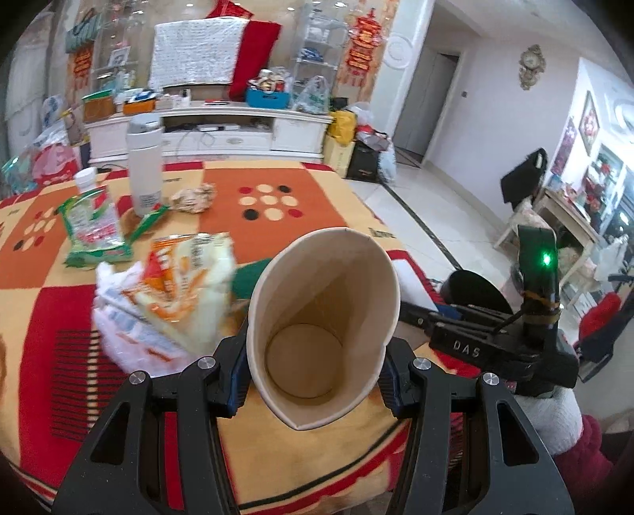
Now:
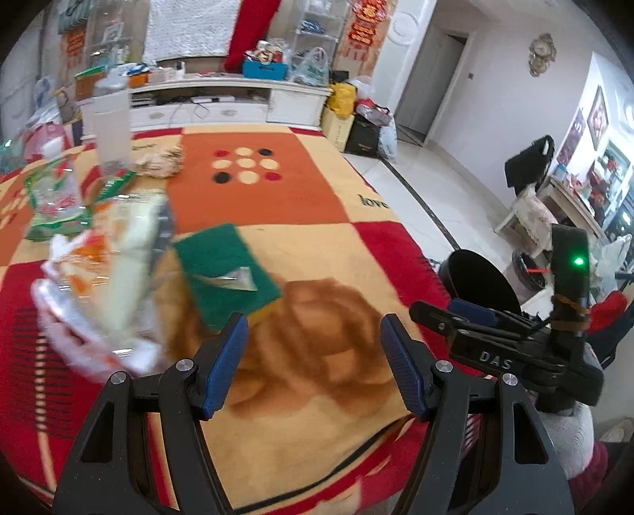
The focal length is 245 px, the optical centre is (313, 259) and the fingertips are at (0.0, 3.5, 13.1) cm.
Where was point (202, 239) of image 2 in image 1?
[245, 273]
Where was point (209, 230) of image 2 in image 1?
[254, 265]
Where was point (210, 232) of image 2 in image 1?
[255, 266]
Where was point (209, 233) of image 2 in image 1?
[253, 267]
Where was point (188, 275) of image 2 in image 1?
[236, 304]
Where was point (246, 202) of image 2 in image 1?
[276, 238]
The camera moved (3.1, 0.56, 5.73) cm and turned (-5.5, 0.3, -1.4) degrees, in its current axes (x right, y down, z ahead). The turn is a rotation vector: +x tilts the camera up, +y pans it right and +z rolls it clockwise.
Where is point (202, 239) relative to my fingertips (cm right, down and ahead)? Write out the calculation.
In image 1: (245, 273)
Lens distortion: too large to triangulate
Depth: about 21.1 cm
Right of the camera: about -10.3 cm
Down from the camera: about -1.8 cm
From the fingertips = (right, down, depth) - fingertips = (-10.3, -1.8, 21.1) - (0.0, 3.5, 13.1) = (-10.3, -5.3, 8.0) cm
Between the fingers? no
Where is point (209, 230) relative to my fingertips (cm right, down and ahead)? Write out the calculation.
In image 1: (254, 265)
Lens distortion: too large to triangulate
Depth: about 21.9 cm
Right of the camera: about -10.0 cm
Down from the camera: about -2.8 cm
From the fingertips = (right, down, depth) - fingertips = (-10.0, -2.8, 21.9) - (0.0, 3.5, 13.1) = (-10.0, -6.3, 8.8) cm
Between the fingers? no
